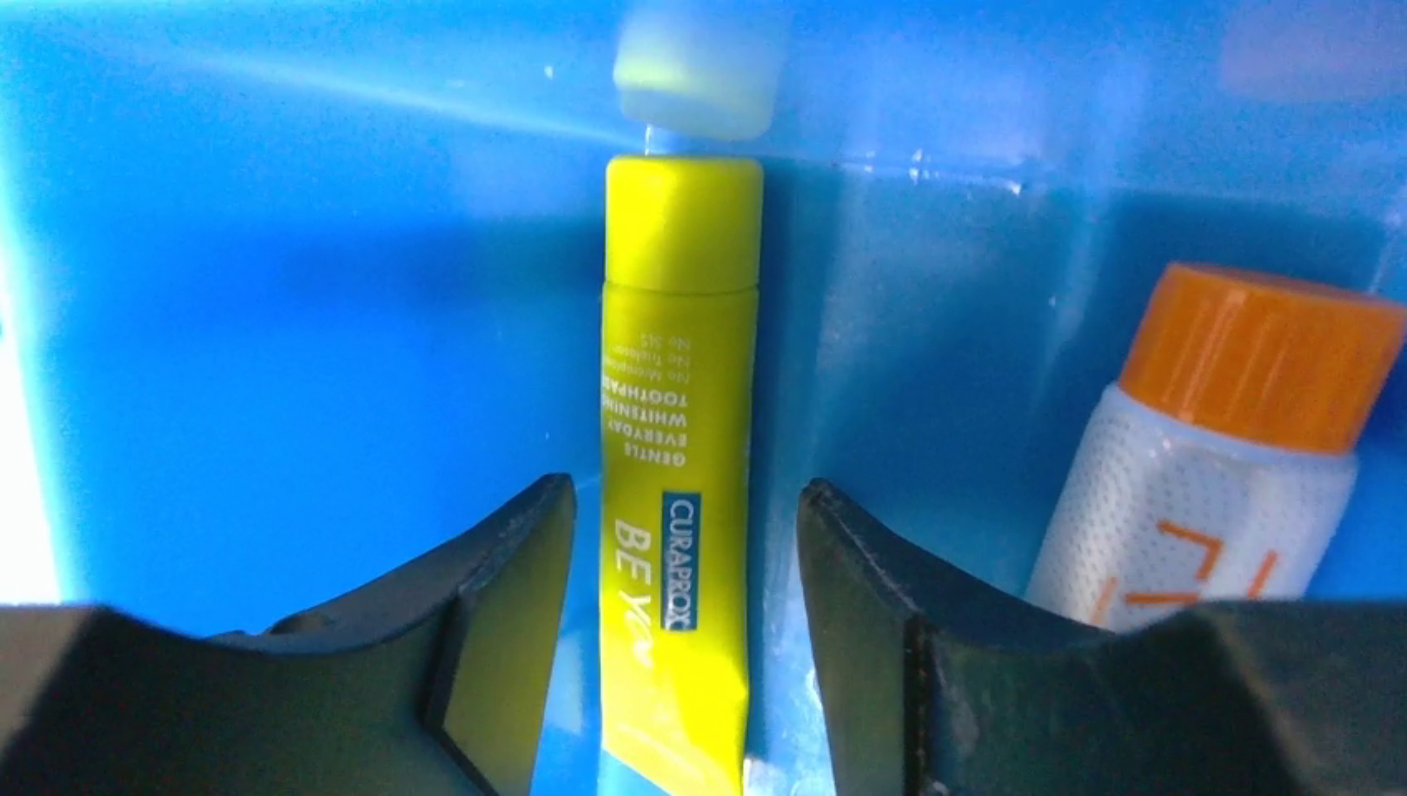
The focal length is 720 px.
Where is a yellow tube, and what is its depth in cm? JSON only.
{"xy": [681, 199], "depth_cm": 12.5}
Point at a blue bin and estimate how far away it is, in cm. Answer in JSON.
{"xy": [301, 173], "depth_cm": 19.1}
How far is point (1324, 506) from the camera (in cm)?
8.9
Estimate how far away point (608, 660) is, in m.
0.162
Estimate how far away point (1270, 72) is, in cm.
10.1
